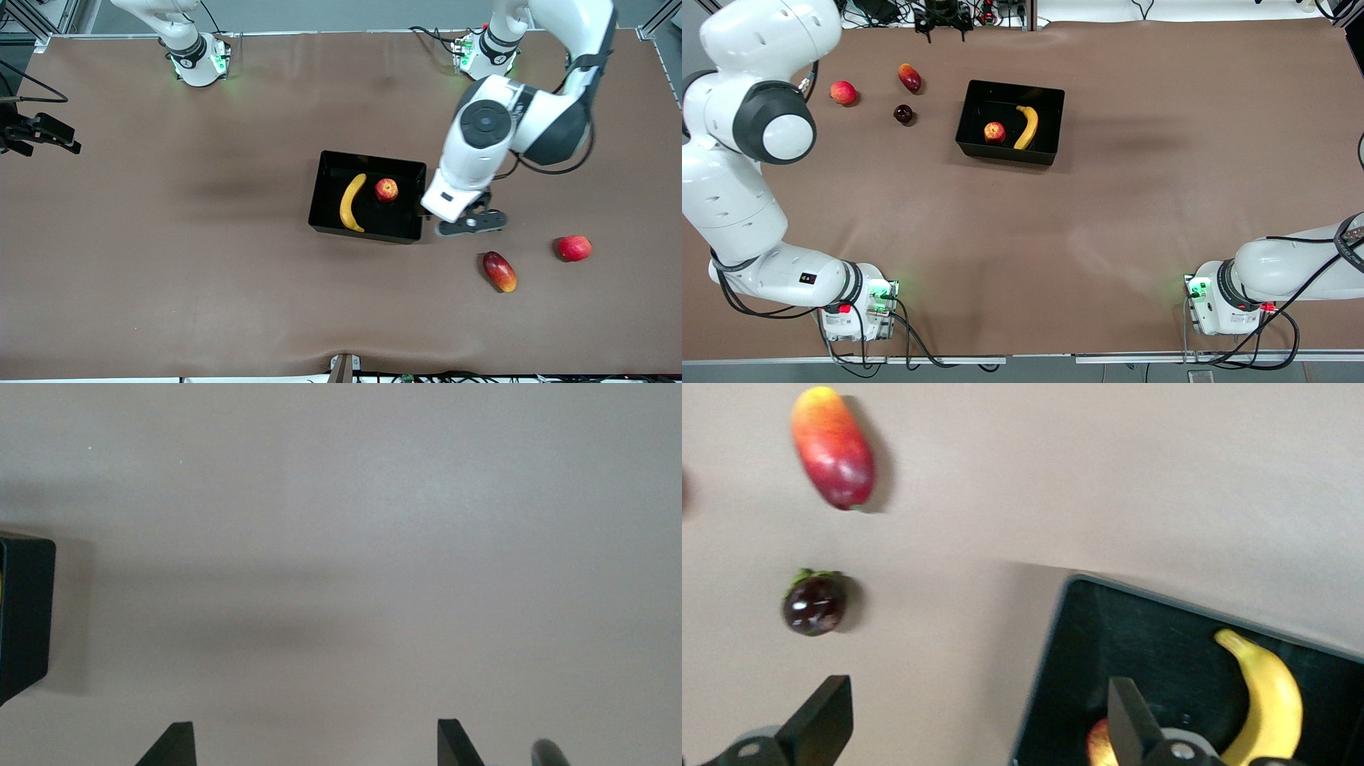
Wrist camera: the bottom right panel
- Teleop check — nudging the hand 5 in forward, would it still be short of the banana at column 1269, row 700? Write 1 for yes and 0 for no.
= 1
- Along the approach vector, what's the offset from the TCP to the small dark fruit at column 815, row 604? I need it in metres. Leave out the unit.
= 0.250
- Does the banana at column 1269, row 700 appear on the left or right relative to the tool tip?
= right
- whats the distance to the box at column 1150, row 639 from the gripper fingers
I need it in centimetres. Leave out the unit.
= 30.4
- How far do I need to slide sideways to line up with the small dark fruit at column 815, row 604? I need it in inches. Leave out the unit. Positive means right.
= -6.9
